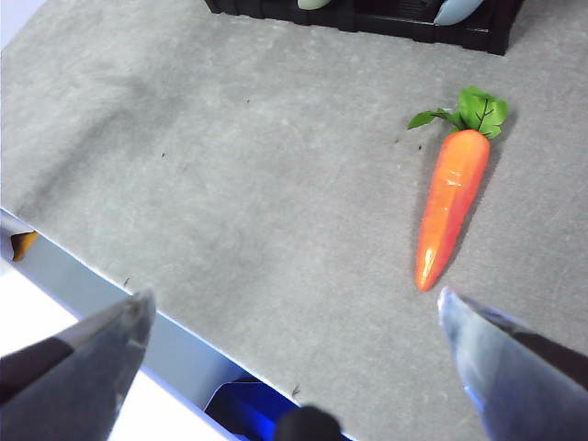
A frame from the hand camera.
**Question:** need to line up on the carrot seen at (480, 114), how much each way
**Answer:** Right by 156 millimetres; up by 27 millimetres

**Question:** After going 300 millimetres forward, am I still short of the carrot seen at (480, 114)? Return a boolean.
**Answer:** False

